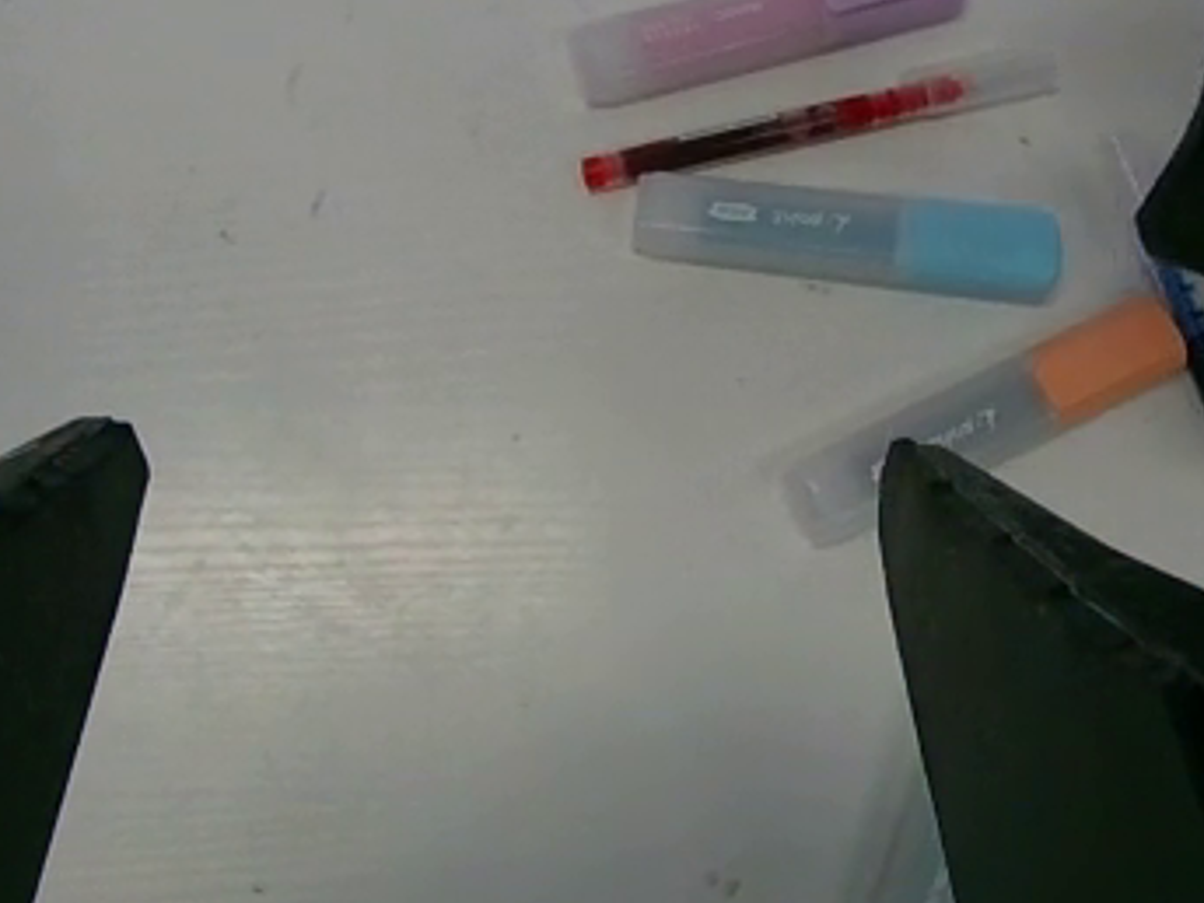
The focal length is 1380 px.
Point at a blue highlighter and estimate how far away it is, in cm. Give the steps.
Position in the image: (950, 246)
Opposite edges: (639, 219), (1061, 258)
Span in pixels = sqrt((1061 - 639)**2 + (258 - 219)**2) = 424 px
Physical span ~ 11.5 cm
Distance from the camera = focal length * physical span / span in pixels = 1380 * 11.5 / 424 = 37.4 cm
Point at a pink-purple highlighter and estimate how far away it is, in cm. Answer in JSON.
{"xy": [638, 54], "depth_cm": 39.3}
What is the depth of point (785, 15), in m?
0.394
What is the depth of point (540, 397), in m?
0.377
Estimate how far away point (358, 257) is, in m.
0.386
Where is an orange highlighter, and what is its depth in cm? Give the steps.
Position in the image: (1002, 411)
Opposite edges: (792, 512), (1171, 323)
Span in pixels = sqrt((1171 - 792)**2 + (512 - 323)**2) = 424 px
Physical span ~ 11.5 cm
Distance from the camera = focal length * physical span / span in pixels = 1380 * 11.5 / 424 = 37.4 cm
